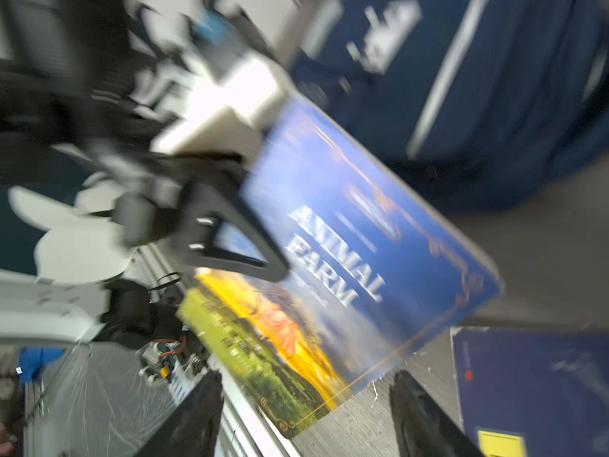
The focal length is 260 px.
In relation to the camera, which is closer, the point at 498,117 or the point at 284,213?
the point at 284,213

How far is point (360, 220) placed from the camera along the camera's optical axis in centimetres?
14.9

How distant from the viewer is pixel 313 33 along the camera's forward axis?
48.0 cm

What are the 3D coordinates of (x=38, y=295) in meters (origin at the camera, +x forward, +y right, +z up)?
(0.343, -0.341, -0.080)

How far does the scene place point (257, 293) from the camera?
0.19 m

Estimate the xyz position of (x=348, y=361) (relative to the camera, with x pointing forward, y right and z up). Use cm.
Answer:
(17.8, 3.0, -8.6)

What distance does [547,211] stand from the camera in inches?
10.22

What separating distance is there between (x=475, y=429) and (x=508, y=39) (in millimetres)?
354

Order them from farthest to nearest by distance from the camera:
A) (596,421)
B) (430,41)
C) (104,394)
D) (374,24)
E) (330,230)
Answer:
(104,394) → (374,24) → (430,41) → (596,421) → (330,230)

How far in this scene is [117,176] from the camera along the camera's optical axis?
0.17 meters

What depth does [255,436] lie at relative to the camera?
35.1 centimetres

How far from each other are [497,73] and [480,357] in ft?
0.86

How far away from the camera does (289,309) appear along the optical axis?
0.18 meters

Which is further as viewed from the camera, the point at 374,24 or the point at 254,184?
the point at 374,24

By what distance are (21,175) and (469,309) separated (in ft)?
0.94

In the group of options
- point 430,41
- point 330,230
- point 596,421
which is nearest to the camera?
point 330,230

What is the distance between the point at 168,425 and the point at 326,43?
512mm

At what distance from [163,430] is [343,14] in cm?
55.4

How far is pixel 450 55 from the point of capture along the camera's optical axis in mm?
301

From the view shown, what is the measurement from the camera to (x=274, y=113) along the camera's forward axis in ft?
0.49

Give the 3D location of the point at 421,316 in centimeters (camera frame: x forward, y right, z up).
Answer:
(14.9, 6.7, -4.8)

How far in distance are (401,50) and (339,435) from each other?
1.495 feet
